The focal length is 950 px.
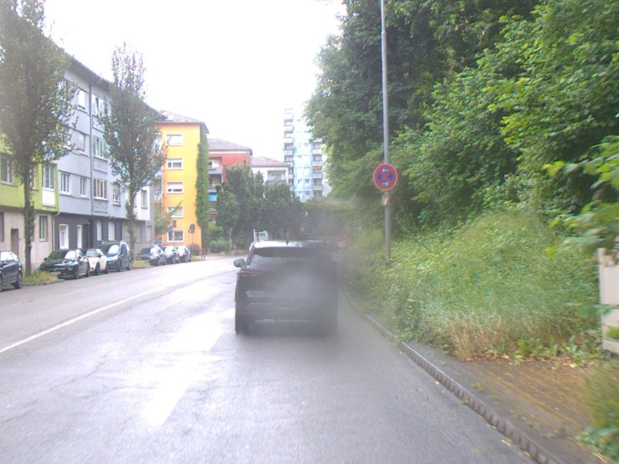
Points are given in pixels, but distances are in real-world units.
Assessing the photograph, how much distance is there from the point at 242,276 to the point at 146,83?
5085 centimetres

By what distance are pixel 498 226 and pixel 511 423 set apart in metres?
13.6

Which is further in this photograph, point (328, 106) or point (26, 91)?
point (26, 91)

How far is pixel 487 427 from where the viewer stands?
8.26m

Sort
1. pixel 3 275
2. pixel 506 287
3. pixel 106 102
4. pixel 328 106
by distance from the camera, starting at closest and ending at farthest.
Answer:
pixel 506 287, pixel 3 275, pixel 328 106, pixel 106 102

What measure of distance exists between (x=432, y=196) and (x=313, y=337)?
13.9 meters

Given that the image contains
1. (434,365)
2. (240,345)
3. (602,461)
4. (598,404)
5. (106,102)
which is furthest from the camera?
(106,102)

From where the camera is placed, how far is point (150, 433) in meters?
7.91

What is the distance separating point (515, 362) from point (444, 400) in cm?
200

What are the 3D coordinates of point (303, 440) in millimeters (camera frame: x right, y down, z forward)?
(-49, 1627, 7784)

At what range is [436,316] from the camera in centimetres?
1370

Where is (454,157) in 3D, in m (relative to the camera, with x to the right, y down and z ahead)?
(4.05, -1.99, 26.75)

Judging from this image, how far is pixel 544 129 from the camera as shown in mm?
16848

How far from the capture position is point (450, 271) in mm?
17506

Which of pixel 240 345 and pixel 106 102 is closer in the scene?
pixel 240 345

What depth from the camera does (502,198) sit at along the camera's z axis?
2403 cm

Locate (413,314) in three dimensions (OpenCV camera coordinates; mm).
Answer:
(1621, 1218, 14863)

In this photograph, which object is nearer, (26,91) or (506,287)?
(506,287)

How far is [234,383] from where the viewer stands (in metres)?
10.9

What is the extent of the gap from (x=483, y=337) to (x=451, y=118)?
16.1m

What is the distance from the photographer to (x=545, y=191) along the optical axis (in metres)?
18.6

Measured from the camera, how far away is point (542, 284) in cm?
1371

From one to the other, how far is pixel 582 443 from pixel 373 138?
2944cm
